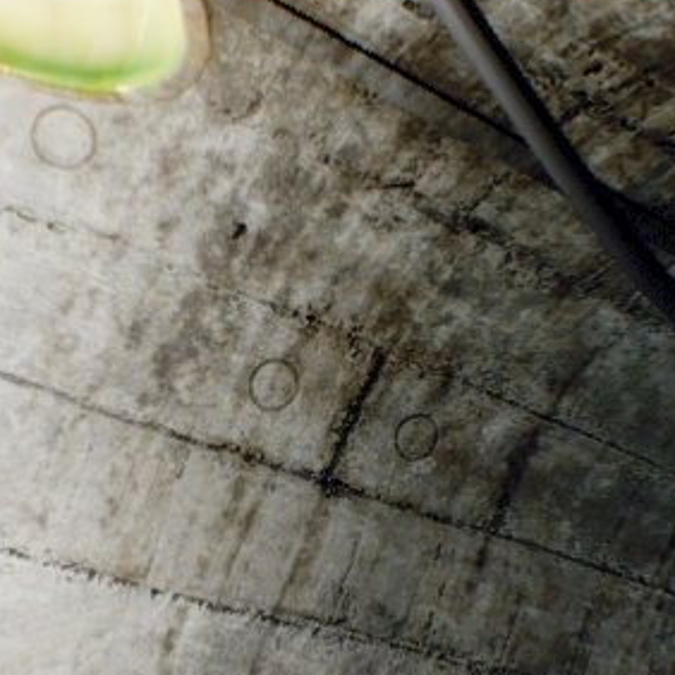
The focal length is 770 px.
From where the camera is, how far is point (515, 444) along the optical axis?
6.40 ft

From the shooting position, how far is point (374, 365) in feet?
5.74

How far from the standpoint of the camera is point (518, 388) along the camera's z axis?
1896 millimetres

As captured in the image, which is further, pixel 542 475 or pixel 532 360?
pixel 542 475

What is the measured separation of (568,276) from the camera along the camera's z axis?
5.76 ft

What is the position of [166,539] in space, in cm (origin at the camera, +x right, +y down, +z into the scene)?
(-37, 44, 159)

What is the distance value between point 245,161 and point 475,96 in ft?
1.40

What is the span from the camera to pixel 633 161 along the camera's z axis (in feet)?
5.01

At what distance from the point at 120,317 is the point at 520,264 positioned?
0.86 metres

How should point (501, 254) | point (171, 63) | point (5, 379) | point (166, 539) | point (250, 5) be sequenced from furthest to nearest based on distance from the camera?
point (501, 254)
point (166, 539)
point (5, 379)
point (250, 5)
point (171, 63)

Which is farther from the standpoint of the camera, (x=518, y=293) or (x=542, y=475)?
(x=542, y=475)

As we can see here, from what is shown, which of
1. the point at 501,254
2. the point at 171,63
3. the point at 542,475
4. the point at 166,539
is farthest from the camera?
the point at 542,475

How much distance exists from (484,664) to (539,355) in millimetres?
806

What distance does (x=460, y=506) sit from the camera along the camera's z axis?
6.30ft

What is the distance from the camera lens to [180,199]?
148 centimetres

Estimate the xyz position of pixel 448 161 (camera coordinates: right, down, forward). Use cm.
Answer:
(20, -33, 152)

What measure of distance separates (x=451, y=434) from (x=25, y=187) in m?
1.11

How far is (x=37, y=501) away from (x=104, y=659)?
1.21 feet

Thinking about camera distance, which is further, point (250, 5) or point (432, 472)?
point (432, 472)

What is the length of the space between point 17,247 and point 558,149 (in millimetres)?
981

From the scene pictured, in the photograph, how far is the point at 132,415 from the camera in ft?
5.10

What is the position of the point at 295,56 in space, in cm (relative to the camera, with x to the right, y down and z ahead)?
(-8, -48, 134)

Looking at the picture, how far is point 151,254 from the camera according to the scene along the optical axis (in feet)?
4.93
